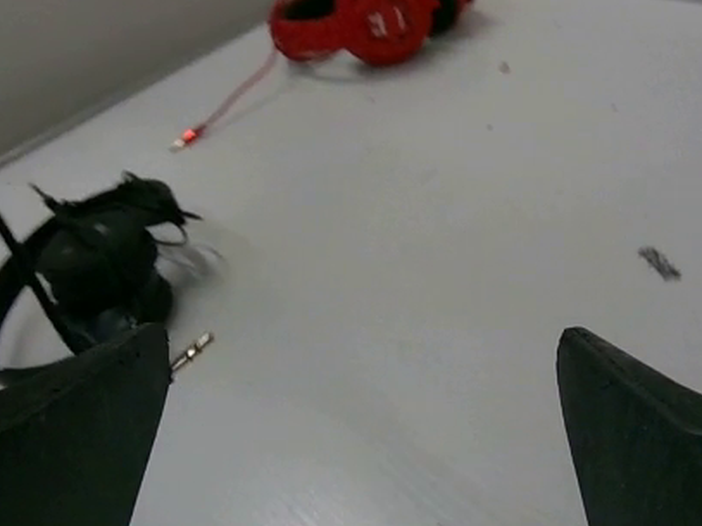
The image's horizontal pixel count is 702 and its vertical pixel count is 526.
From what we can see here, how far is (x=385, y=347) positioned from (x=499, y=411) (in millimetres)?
77

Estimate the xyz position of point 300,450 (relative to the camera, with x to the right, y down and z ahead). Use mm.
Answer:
(-25, 94, 342)

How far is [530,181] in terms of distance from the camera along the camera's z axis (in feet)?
1.486

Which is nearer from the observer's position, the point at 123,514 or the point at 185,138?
the point at 123,514

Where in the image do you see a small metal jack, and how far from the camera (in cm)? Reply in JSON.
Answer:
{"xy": [190, 350], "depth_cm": 41.4}

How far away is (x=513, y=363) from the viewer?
0.349 metres

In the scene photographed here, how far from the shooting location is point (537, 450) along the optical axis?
0.310 metres

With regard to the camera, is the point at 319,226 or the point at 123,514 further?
the point at 319,226

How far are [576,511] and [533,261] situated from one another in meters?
0.157

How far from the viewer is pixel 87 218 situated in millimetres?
435

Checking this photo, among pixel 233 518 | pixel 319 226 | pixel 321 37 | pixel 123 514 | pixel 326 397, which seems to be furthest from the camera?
pixel 321 37

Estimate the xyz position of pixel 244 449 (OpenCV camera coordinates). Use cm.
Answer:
(-5.5, 9.6, 35.2)

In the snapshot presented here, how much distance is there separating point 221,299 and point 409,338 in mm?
133

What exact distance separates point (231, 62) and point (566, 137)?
1.265 ft

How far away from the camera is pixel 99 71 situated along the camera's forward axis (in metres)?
0.763

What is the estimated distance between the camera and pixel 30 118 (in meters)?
0.736

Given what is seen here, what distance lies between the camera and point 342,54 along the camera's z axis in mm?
669

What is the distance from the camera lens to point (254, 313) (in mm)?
424
